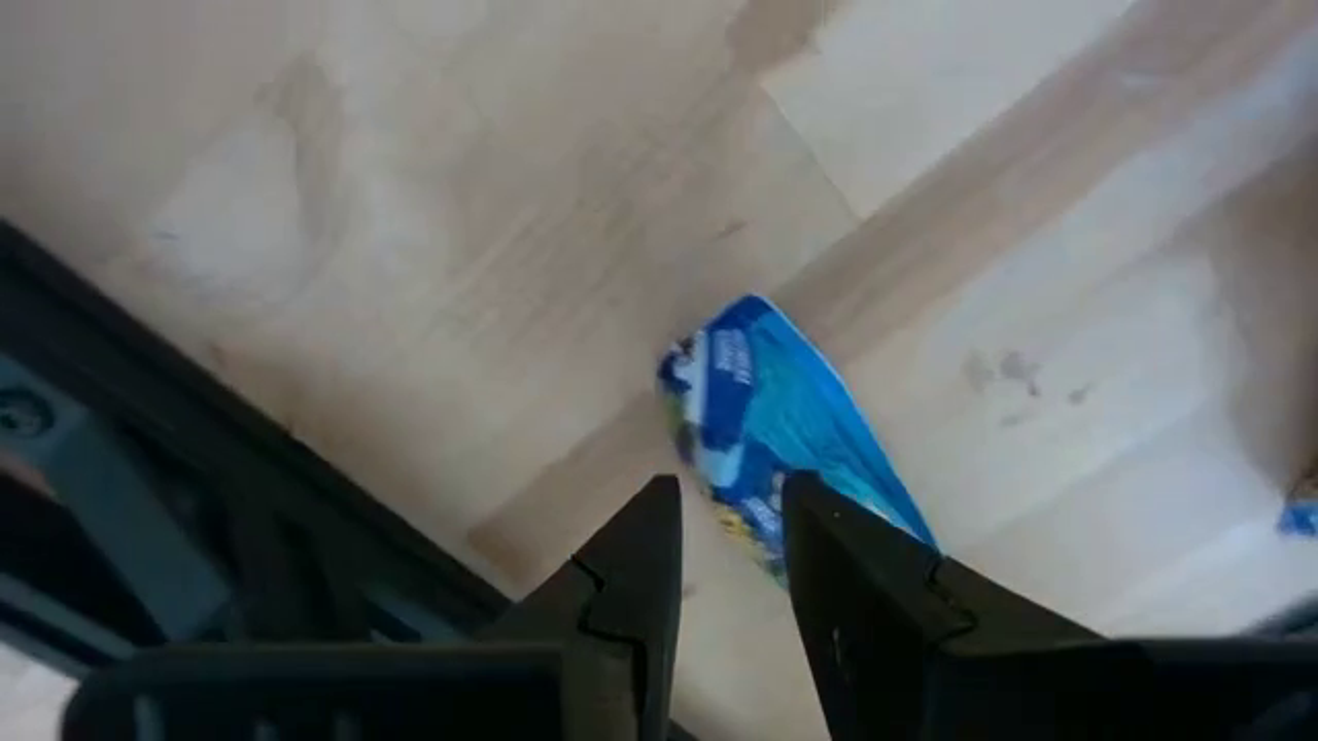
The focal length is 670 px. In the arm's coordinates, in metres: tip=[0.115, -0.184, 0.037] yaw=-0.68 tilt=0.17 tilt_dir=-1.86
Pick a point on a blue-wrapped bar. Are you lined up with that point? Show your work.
Blue-wrapped bar: pixel (793, 441)
Going straight down, the gripper lands at: (697, 367)
Offset right in the picture ~ 0.022 m
Offset up in the picture ~ -0.017 m
Picture right, in the arm's axes = (cos(yaw), sin(yaw)) = (cos(-0.68), sin(-0.68)) = (0.778, -0.629)
Picture up, in the arm's axes = (-sin(yaw), cos(yaw)) = (0.629, 0.778)
Move = offset right * picture right + offset up * picture up = 0.022 * (0.778, -0.629) + (-0.017) * (0.629, 0.778) = (0.006, -0.027) m
New position = tip + move = (0.115, -0.184) + (0.006, -0.027) = (0.121, -0.211) m
Distance to move = sqrt(0.006**2 + (-0.027)**2) = 0.028 m
Lined up (within 0.02 m)? 0.028 >= 0.02, so no
